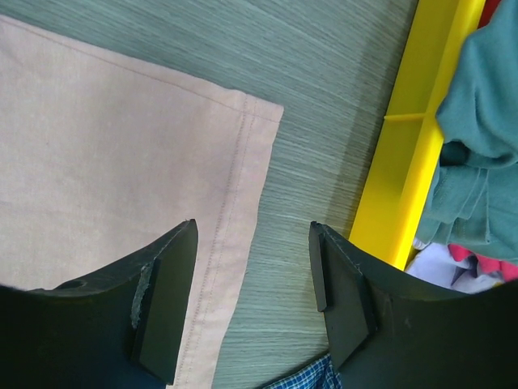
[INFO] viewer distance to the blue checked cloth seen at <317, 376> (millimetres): 260
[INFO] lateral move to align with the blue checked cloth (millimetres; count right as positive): 51
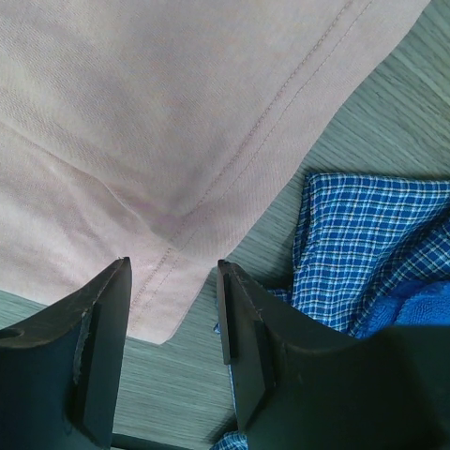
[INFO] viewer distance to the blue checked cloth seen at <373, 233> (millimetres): 191
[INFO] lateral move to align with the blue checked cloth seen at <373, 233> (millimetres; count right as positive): 103
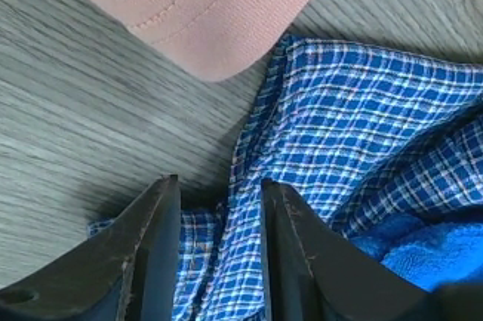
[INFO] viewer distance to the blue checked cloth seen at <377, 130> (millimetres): 183
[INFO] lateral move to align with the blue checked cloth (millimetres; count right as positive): 48
